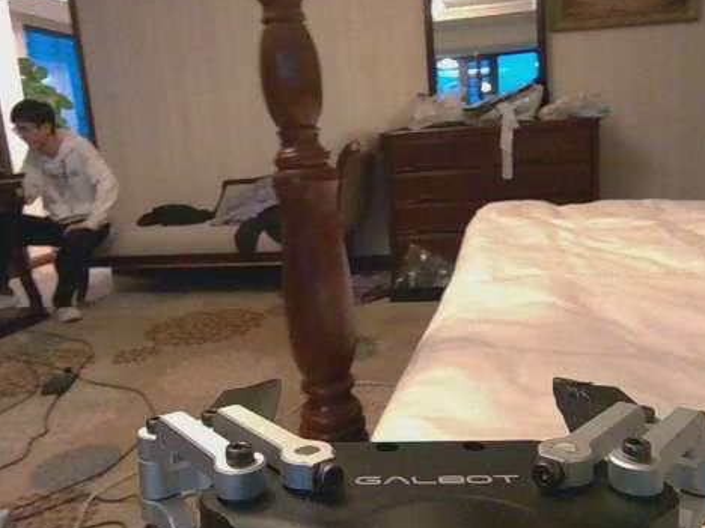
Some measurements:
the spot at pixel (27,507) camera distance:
1575 millimeters
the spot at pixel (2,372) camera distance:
2608 millimeters
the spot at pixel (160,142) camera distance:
4237 millimeters
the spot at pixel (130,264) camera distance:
3619 millimeters
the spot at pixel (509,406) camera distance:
517 millimeters
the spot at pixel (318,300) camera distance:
811 millimeters
